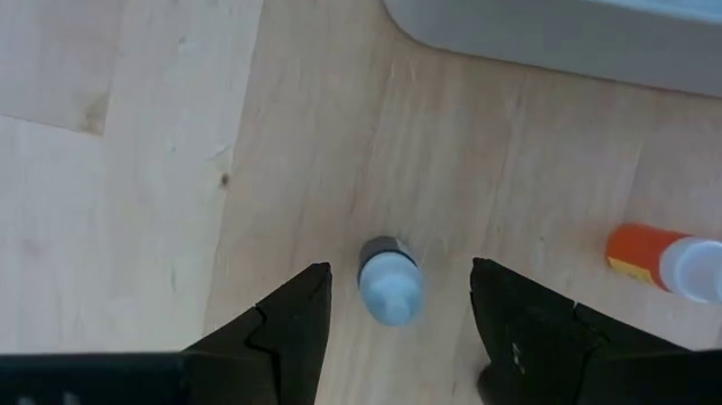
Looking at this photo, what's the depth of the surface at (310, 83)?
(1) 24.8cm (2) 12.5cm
(2) 12.5cm
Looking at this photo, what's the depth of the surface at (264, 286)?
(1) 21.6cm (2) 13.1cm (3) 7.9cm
(2) 13.1cm
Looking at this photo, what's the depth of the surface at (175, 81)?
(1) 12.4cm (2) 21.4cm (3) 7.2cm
(1) 12.4cm
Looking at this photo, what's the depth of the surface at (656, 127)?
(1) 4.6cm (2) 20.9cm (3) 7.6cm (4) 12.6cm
(4) 12.6cm
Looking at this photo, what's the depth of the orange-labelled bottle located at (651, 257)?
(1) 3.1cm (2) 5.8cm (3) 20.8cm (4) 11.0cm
(4) 11.0cm
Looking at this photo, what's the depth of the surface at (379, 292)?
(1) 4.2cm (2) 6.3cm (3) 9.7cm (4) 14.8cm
(3) 9.7cm
